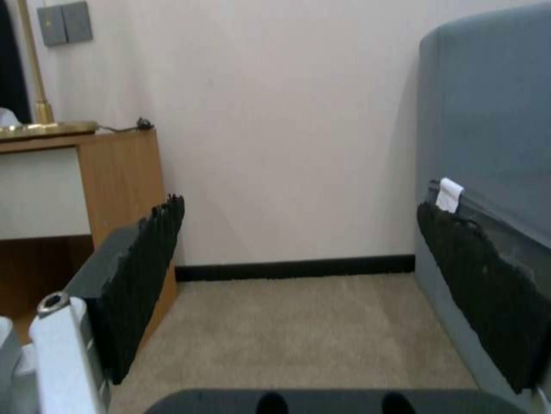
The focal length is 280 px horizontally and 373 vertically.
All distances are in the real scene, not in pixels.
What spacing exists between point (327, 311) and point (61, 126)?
2.609ft

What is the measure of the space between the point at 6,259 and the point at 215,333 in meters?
0.608

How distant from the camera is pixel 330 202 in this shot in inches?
37.75

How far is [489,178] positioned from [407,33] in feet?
1.384

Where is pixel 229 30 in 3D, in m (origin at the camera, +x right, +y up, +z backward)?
(-0.149, 0.427, -0.909)

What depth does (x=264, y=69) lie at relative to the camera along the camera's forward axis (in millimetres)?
915

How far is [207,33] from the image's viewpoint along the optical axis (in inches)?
36.11

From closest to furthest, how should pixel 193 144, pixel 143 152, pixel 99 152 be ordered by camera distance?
pixel 99 152
pixel 143 152
pixel 193 144

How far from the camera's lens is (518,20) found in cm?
66.4

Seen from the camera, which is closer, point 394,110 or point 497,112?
point 497,112

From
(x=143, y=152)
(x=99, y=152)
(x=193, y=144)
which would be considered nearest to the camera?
(x=99, y=152)

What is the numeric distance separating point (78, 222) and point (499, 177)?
3.099 feet

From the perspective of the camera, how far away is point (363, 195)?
0.944m

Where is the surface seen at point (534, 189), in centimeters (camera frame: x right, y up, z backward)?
(48.3, 2.2, -51.9)

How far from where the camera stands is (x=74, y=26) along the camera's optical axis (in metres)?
0.954

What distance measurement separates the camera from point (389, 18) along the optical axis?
84.9 centimetres

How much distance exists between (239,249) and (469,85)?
77.8cm

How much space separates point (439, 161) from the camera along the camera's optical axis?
28.68 inches

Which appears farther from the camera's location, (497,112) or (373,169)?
(373,169)

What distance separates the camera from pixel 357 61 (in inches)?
34.63

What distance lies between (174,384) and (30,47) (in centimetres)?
74.1

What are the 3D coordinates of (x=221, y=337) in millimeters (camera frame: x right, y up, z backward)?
(-152, -275, -779)

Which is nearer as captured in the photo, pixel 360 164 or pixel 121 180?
pixel 121 180
